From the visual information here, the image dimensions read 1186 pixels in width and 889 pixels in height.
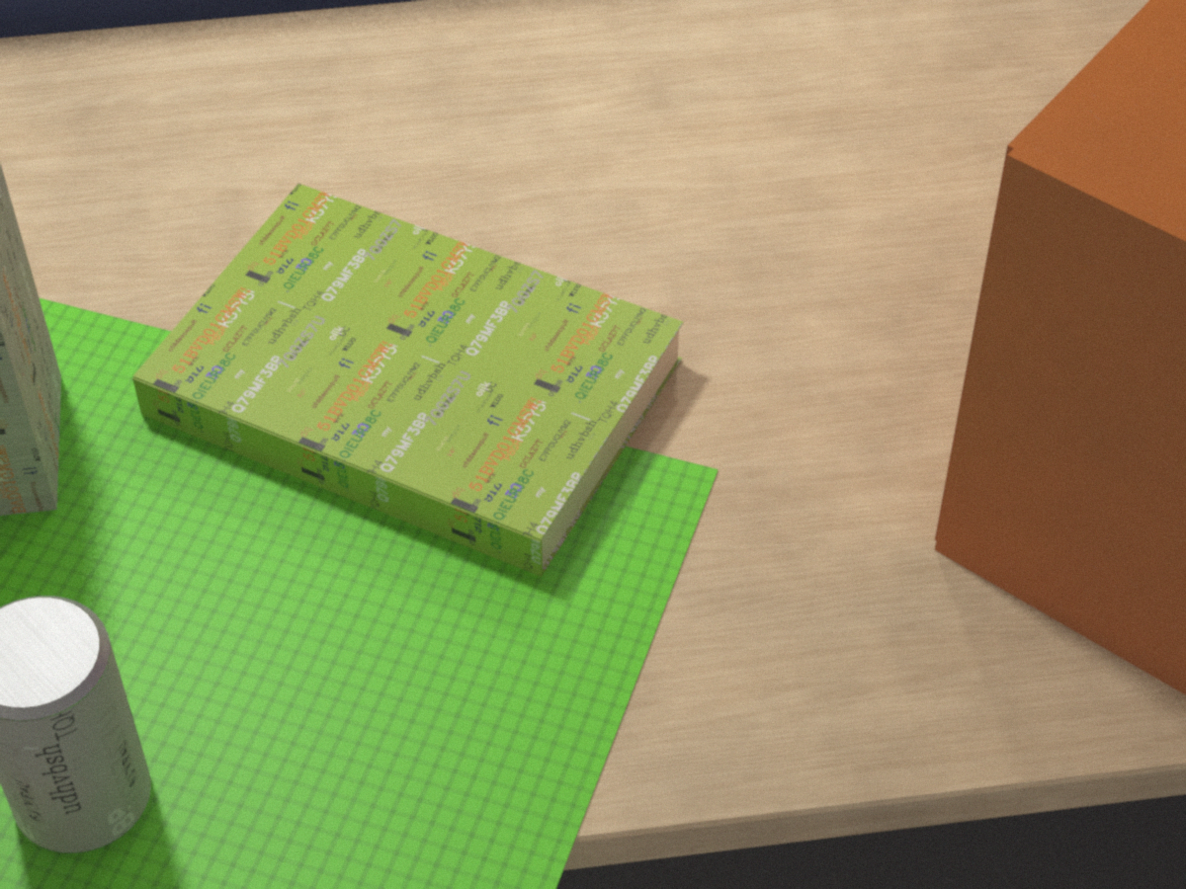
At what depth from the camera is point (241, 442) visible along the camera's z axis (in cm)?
118.6

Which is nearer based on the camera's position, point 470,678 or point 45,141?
point 470,678

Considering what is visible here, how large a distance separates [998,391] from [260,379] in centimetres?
40.0

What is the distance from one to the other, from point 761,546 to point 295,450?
251 millimetres

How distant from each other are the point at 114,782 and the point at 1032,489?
0.456 m

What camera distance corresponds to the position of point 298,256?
49.23 inches

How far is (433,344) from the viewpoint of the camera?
1.206m

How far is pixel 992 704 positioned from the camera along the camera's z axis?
1.091 m

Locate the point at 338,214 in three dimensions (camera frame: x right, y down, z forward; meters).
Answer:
(-0.147, -0.132, 1.272)

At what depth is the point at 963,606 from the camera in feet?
3.706

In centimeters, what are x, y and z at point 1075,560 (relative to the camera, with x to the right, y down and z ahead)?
(23.7, 5.7, 108.3)

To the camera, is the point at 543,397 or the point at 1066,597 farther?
the point at 543,397

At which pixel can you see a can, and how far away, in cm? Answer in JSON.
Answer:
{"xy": [66, 728], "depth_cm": 96.0}

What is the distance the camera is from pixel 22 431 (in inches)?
44.15

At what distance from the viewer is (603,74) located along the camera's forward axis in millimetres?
1398

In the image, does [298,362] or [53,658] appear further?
[298,362]

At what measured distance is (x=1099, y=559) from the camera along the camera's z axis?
1.071 m

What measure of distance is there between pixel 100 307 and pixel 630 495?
0.334m
